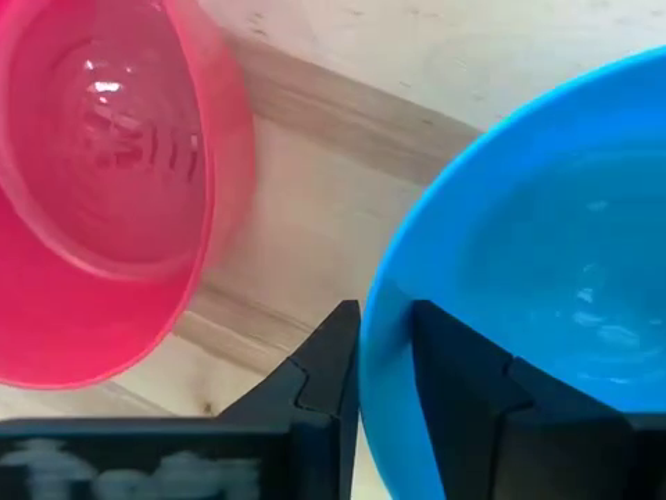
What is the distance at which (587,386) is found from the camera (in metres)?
0.124

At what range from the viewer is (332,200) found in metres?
0.131

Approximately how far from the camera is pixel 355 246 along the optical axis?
133 mm

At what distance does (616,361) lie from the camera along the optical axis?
12.2 cm

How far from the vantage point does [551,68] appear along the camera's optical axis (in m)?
0.107

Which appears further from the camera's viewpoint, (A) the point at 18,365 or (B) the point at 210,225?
(A) the point at 18,365

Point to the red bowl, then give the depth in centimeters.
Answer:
[77,181], 14.8 centimeters

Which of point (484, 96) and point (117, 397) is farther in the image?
point (117, 397)

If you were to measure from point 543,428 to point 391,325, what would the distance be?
49 millimetres

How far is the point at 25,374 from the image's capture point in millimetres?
119

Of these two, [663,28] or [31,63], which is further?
[31,63]

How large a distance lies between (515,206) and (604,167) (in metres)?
0.023

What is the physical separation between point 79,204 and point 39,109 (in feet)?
0.103

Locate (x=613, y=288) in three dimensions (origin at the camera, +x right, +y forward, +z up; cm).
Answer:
(7.5, 11.7, -1.0)

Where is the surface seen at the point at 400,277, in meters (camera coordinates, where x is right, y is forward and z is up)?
(0.015, 0.097, -0.006)

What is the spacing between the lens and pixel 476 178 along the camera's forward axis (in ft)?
0.328

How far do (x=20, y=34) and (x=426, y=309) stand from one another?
14.2cm

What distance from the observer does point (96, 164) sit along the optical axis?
14.5 centimetres
